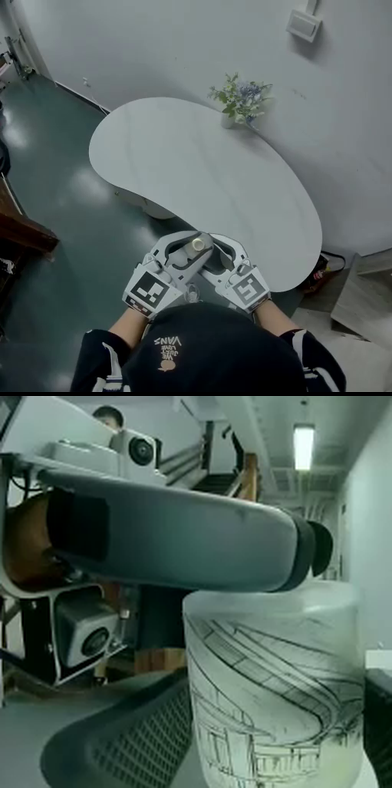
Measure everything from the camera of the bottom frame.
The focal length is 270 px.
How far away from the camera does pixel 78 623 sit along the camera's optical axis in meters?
0.121

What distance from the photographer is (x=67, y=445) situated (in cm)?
10.9

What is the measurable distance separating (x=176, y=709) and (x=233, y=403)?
308.6 centimetres

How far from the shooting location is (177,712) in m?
0.106

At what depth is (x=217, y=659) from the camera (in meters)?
0.087

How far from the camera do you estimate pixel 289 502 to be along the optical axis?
4702 mm

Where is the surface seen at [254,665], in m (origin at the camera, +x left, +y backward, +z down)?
(-0.017, -0.082, 0.023)

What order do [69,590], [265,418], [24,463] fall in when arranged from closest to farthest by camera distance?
[24,463], [69,590], [265,418]

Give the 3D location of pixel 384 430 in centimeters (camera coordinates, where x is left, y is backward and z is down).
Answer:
(-165.2, -172.7, -141.0)

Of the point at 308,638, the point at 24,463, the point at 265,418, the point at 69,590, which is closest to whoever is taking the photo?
the point at 308,638

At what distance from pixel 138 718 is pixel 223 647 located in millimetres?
34

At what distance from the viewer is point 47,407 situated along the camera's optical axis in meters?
0.098

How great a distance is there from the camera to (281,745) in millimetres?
86

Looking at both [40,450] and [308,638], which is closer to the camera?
[308,638]

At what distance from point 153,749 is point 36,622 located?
0.075 m

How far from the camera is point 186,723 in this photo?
11.4 centimetres

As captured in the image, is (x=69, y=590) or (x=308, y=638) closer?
(x=308, y=638)

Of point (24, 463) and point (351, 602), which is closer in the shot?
point (351, 602)

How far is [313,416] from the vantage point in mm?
2703

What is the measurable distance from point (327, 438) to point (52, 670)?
4274 millimetres

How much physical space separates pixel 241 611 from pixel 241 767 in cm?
6.0

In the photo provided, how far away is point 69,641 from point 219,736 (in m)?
0.075

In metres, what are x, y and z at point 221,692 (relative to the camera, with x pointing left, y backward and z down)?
(-0.007, -0.089, 0.033)
